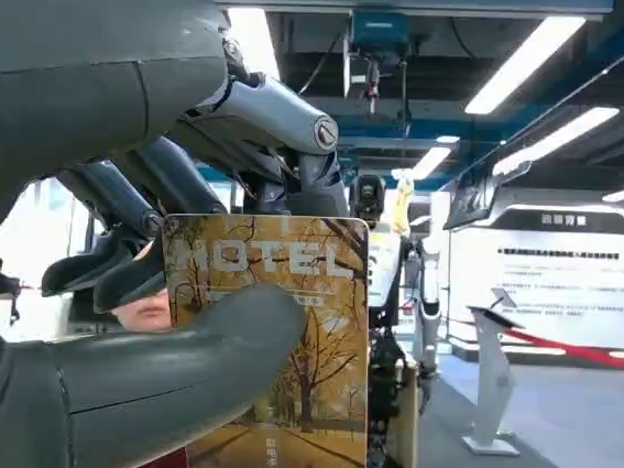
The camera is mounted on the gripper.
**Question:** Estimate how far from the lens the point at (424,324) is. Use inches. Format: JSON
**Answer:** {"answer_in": 75.0}

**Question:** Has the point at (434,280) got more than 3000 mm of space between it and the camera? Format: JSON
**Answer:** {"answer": false}

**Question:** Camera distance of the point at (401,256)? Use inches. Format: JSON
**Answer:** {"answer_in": 73.5}

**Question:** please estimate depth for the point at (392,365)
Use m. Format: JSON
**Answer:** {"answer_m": 1.901}

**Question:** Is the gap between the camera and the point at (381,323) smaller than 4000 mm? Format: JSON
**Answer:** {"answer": true}

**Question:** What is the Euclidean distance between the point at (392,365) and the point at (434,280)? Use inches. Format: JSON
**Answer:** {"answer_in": 15.0}

